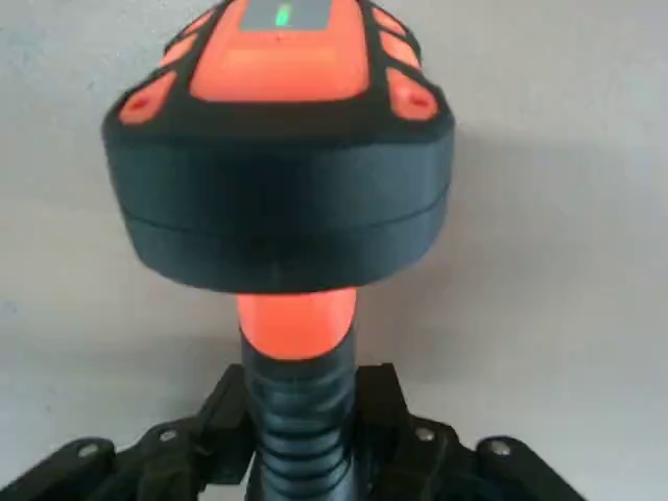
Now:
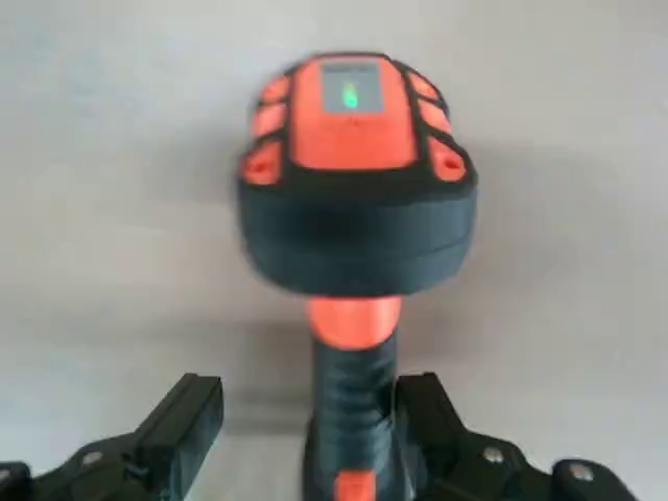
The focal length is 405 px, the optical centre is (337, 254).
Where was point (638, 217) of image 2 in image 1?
[645, 196]
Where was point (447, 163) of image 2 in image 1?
[412, 99]
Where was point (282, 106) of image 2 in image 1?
[194, 36]
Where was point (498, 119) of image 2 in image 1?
[483, 75]
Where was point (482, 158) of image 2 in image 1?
[464, 122]
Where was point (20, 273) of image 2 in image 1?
out of view
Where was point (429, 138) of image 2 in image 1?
[389, 70]
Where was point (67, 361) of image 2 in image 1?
out of view
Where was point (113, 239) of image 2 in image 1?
[18, 221]
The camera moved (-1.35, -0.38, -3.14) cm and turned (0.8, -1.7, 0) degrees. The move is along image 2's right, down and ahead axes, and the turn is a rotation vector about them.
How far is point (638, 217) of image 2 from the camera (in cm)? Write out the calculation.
Same point in image 1: (645, 196)
Lens distortion: small
With the camera's turn undone = (645, 196) rotated by (-0.8, 1.7, 0) degrees = (664, 200)
Parallax in x = 664 − 638 = 26 px
Pixels from centre = 664 − 337 = 327 px
Depth = (focal length × move right − pixels from centre × move ahead) / parallax = (405 × (-1.35) − 327 × (-3.14)) / 26 = (-546.75 − (-1026.78)) / 26 = 480.03 / 26 = 18.5 cm
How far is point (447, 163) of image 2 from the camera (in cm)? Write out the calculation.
Same point in image 1: (412, 99)
Lens distortion: small
With the camera's turn undone = (412, 99) rotated by (-0.8, 1.7, 0) degrees = (424, 105)
Parallax in y = 105 − 163 = -58 px
Pixels from centre = 105 − 254 = -149 px
Depth = (focal length × move down − pixels from centre × move ahead) / parallax = (405 × (-0.38) − (-149) × (-3.14)) / (-58) = (-153.9 − 467.86) / (-58) = -621.76 / (-58) = 10.7 cm
